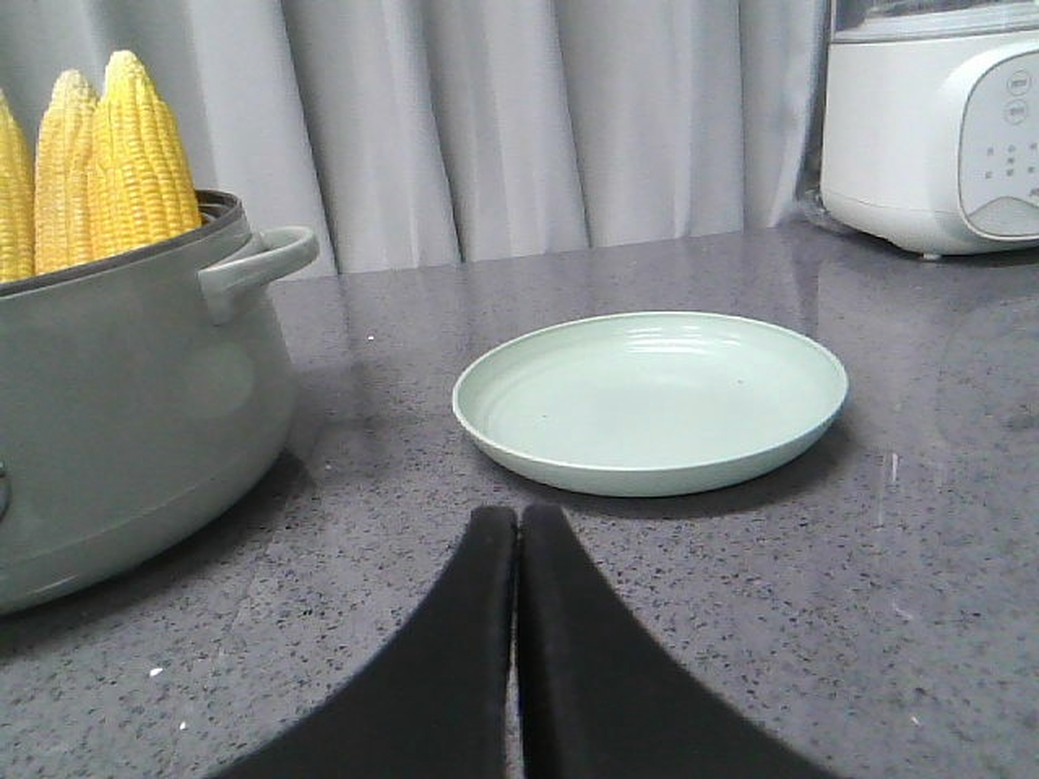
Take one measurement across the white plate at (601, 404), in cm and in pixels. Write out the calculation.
Physical size ≈ 18.9 cm
Endpoints: (453, 404), (841, 404)
Apparent size = 841 − 453 = 388 px
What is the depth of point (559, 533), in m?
0.106
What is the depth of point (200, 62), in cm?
73.2
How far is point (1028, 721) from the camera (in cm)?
23.4
